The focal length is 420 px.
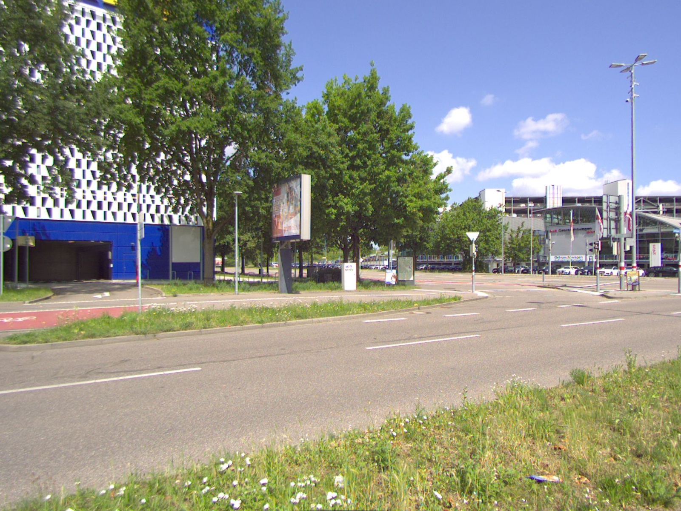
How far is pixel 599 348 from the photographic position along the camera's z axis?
723 centimetres

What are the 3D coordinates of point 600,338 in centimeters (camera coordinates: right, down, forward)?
(508, 156, 815)

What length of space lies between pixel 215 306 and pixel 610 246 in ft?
91.0

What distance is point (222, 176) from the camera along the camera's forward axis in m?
22.7

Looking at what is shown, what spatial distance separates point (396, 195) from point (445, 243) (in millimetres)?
48772

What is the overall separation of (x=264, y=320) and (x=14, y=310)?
335 inches

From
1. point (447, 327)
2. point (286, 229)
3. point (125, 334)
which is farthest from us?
point (286, 229)

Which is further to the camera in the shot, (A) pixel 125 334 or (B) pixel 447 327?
(B) pixel 447 327

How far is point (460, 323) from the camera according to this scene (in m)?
10.5

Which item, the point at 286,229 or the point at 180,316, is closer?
the point at 180,316

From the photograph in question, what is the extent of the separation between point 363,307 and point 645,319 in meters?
7.78

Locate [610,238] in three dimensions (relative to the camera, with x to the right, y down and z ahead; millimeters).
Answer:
(18638, -1143, 28768)

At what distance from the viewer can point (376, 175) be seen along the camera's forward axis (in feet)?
93.1

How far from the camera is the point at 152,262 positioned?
3567cm

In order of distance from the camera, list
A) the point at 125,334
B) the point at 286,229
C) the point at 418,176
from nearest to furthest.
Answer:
the point at 125,334 → the point at 286,229 → the point at 418,176

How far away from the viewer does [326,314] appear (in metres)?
11.8

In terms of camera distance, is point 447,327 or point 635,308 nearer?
point 447,327

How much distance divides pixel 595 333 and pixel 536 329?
118cm

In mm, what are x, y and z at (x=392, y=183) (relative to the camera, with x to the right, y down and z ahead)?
(3424, -4603, 27804)

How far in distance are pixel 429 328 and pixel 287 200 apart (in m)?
11.9

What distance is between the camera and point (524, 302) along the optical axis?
16605 mm

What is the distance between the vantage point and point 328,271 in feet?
122

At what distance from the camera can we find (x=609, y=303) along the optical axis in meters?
15.8
